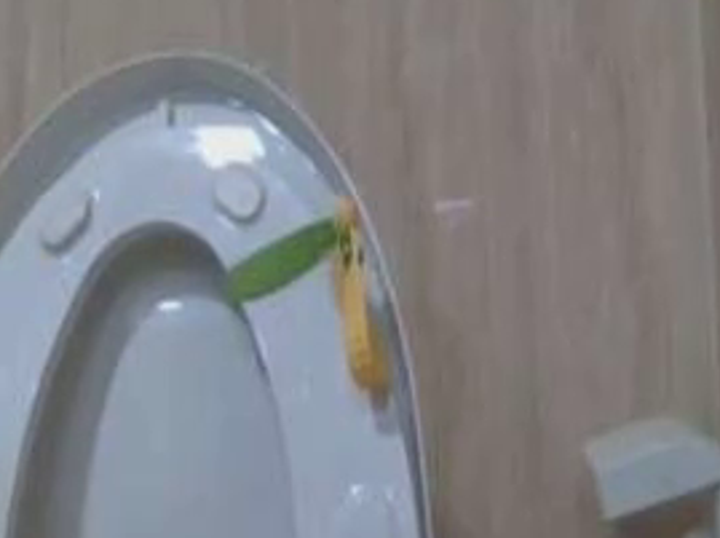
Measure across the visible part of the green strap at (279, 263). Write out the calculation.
Real span: about 8.1 cm
Endpoints: (232, 291), (336, 231)
Span in pixels = sqrt((336 - 232)^2 + (291 - 231)^2) = 120 px
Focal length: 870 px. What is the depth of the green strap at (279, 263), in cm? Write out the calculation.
Depth = focal length * real span / span in pixels = 870 * 8.1 / 120 = 58.7 cm
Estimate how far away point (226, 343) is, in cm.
64.4
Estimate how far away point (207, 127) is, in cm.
66.1
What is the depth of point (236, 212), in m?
0.619
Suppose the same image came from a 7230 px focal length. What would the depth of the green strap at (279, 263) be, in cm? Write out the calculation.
Depth = focal length * real span / span in pixels = 7230 * 8.1 / 120 = 488.0 cm
